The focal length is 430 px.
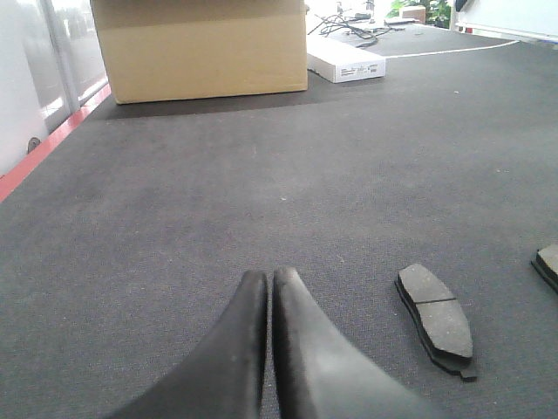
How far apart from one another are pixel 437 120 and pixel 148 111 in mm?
603

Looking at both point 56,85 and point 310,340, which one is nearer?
point 310,340

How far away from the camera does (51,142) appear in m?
0.806

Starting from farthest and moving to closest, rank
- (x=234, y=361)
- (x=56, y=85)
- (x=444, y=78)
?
(x=444, y=78)
(x=56, y=85)
(x=234, y=361)

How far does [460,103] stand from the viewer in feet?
2.794

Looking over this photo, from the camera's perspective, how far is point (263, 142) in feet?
2.380

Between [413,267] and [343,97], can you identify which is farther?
[343,97]

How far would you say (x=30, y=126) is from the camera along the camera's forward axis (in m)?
0.819

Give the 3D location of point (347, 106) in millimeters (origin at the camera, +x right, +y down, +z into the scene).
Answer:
(159, -176, 892)

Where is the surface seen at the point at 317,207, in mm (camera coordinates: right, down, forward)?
(56, 19, 510)

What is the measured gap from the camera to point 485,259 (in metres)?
0.400

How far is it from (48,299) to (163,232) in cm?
13.2

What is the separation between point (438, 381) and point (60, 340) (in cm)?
28.6

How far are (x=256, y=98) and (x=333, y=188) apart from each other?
0.517 m

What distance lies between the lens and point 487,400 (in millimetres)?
275

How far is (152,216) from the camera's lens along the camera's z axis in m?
0.518

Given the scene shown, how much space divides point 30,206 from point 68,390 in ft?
1.097

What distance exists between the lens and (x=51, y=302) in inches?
15.32

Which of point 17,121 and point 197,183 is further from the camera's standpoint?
point 17,121

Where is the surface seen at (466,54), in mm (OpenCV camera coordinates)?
(583, -407, 1292)

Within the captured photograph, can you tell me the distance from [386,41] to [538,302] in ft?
4.884

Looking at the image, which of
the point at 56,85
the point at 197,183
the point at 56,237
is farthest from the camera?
the point at 56,85

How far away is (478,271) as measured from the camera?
38.6 cm
